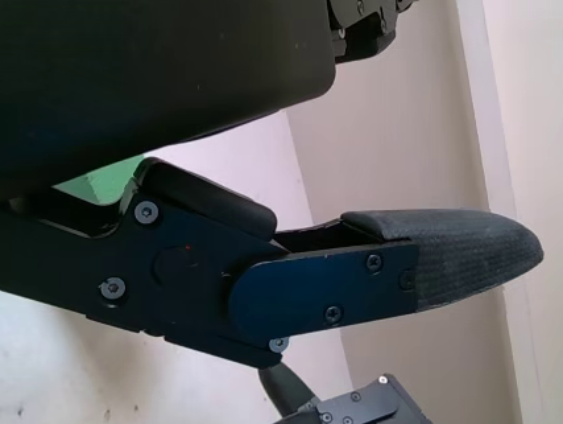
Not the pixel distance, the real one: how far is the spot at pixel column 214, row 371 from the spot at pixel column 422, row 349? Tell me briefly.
Approximately 34.6cm.
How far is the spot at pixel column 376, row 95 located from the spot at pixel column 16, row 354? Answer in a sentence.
My estimate is 46.4cm.
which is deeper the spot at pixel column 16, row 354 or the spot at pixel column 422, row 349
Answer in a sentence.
It's the spot at pixel column 422, row 349.
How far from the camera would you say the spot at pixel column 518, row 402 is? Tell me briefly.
61.0cm from the camera.
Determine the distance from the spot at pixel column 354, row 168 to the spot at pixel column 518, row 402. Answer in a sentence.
The distance is about 34.0cm.
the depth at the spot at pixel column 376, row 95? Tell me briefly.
Maybe 58.2cm.
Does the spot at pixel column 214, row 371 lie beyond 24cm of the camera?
yes
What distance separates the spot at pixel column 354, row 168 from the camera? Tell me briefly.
61.3cm or so.
